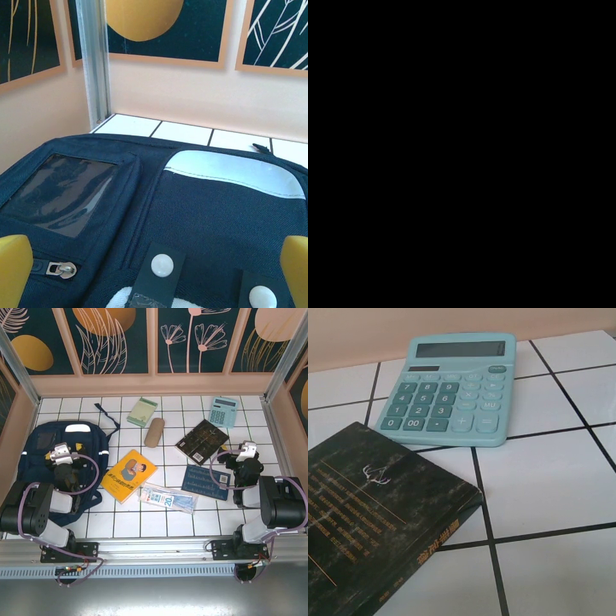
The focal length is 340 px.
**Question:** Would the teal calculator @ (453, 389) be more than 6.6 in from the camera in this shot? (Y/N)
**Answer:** Y

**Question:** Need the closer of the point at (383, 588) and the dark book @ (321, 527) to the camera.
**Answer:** the point at (383, 588)

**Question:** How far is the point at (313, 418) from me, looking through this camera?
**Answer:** 14 in

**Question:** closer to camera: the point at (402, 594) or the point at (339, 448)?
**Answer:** the point at (402, 594)

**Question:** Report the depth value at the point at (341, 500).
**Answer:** 9 in

